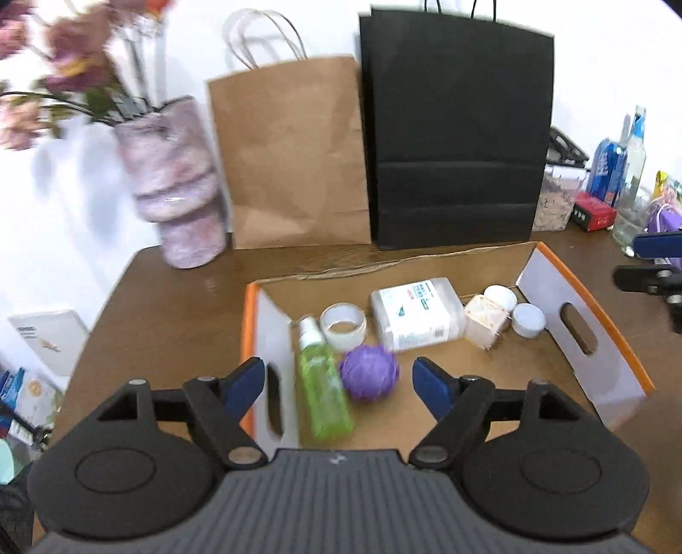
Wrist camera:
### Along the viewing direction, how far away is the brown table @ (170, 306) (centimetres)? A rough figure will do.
Its depth is about 39 centimetres.

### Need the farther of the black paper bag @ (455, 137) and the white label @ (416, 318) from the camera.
My answer is the black paper bag.

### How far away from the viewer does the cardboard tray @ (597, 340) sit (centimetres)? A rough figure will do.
Estimated at 23 centimetres.

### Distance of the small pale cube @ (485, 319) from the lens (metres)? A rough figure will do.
The camera is 0.29 metres from the small pale cube @ (485, 319).

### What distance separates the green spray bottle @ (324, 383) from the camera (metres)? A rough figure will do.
About 0.26 metres.

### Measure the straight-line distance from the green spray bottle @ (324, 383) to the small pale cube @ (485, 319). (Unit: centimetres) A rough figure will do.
Around 17 centimetres.

